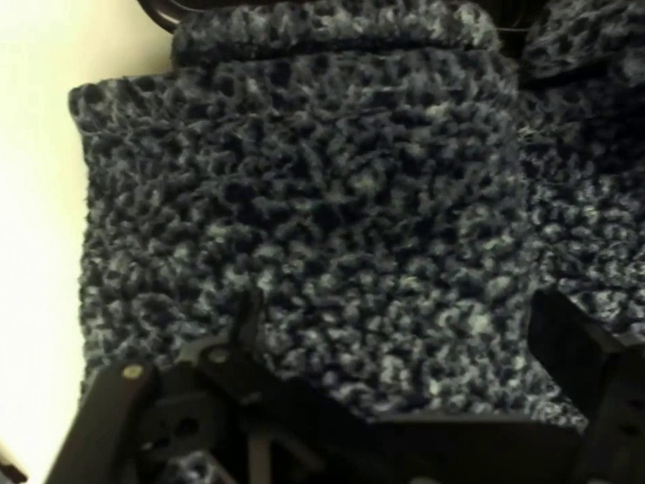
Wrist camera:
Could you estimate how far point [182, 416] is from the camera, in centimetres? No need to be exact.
Point [182, 416] sits about 11 centimetres away.
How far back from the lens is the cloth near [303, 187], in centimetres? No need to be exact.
Roughly 19 centimetres from the viewpoint.
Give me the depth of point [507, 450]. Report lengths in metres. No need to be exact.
The depth is 0.09 metres.
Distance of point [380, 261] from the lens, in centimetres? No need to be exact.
That's 19 centimetres.
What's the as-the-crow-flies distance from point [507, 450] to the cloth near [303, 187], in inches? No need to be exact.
5 inches
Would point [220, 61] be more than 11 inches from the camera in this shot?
no
